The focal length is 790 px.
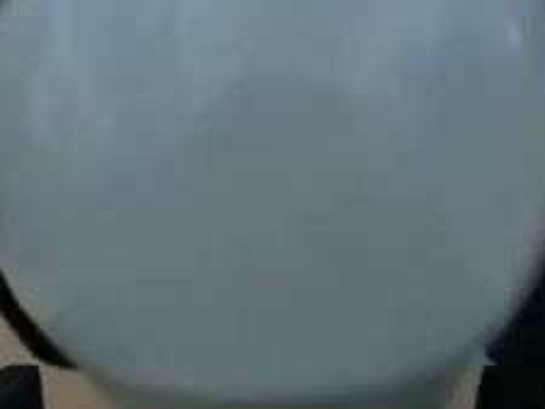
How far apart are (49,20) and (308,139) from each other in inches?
0.99

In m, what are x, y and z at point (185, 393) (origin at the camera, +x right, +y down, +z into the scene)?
(-0.008, 0.017, 0.069)

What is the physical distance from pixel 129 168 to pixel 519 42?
3.5cm

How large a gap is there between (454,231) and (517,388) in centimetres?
4.0

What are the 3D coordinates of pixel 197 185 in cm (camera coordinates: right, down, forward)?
(-0.6, -0.2, 6.7)

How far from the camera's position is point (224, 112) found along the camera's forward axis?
66 millimetres

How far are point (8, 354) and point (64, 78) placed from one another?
22.5cm

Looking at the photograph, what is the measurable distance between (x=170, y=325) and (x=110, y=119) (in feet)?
0.060

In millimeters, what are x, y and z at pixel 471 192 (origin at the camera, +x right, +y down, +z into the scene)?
(16, -1, 69)

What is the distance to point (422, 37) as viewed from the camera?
68 millimetres

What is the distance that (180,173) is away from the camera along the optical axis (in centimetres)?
6.7

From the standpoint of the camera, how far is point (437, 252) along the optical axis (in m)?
0.069

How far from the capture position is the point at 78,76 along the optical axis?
0.068 metres

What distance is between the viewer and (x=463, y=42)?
0.069 m

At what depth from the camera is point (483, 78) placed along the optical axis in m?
0.070

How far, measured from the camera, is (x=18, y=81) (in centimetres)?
7.0

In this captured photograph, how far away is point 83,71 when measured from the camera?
0.222ft

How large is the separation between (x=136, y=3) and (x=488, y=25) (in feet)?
0.097
